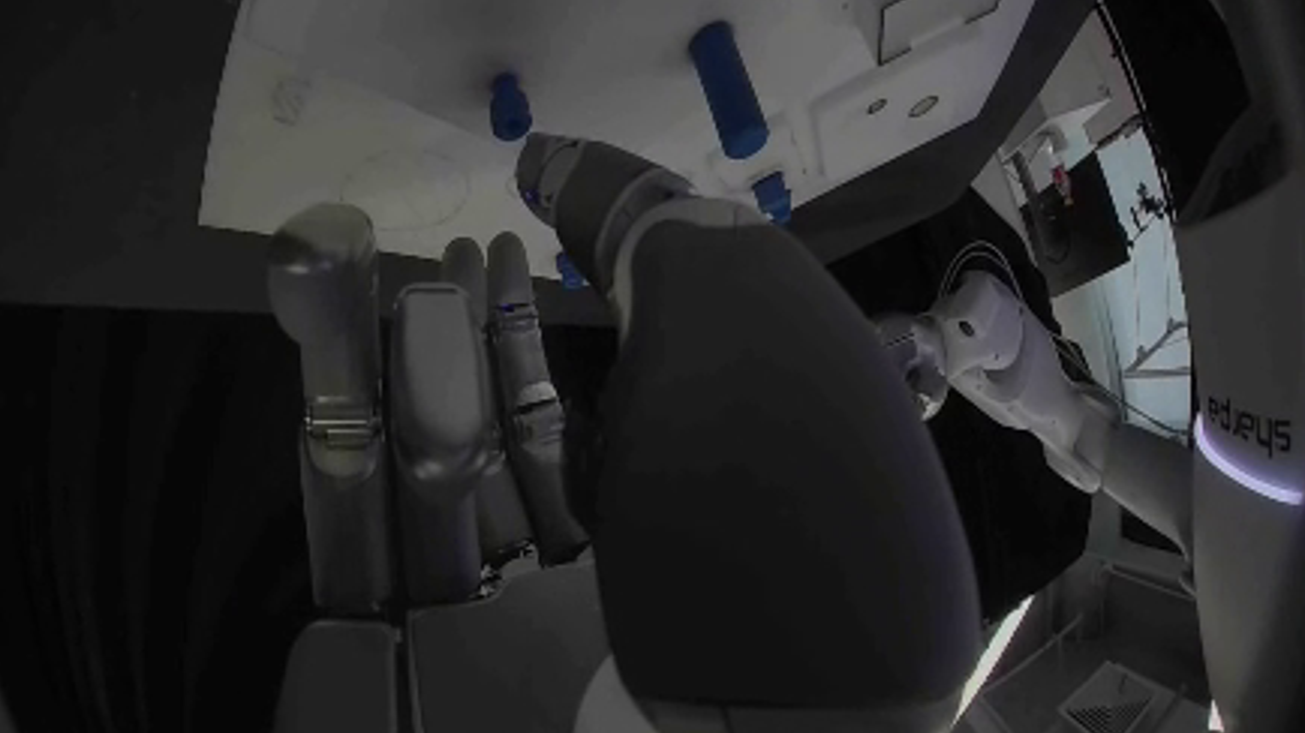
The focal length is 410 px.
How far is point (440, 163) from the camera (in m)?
0.155
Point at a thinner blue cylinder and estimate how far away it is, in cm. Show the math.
Location: (729, 94)
Opposite edges: (706, 28), (751, 155)
Size in pixels = sqrt((751 - 706)^2 + (155 - 28)^2) = 135 px
Physical size: about 3.8 cm
Distance = focal length * physical size / size in pixels = 410 * 3.8 / 135 = 11.5 cm
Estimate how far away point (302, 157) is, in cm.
12.0
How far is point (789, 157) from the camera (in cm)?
24.7
